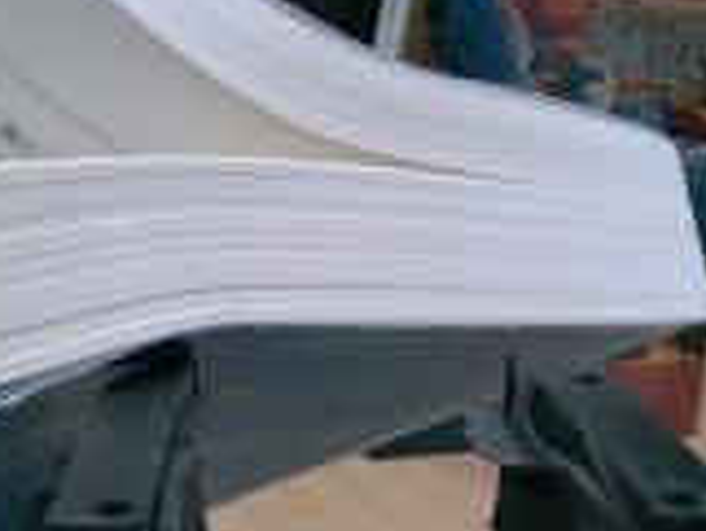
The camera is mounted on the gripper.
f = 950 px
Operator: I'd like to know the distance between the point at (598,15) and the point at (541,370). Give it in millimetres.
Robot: 292 mm.
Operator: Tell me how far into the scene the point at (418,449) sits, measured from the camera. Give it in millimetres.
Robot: 398 mm.
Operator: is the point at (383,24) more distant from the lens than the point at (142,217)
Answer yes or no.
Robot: Yes.
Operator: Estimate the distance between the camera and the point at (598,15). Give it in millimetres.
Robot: 364 mm.
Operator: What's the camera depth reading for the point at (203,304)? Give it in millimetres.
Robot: 104 mm.
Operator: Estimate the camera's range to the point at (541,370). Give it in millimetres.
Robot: 99 mm.
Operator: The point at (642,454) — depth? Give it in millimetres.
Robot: 80 mm.
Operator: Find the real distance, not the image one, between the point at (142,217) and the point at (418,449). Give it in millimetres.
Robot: 310 mm.
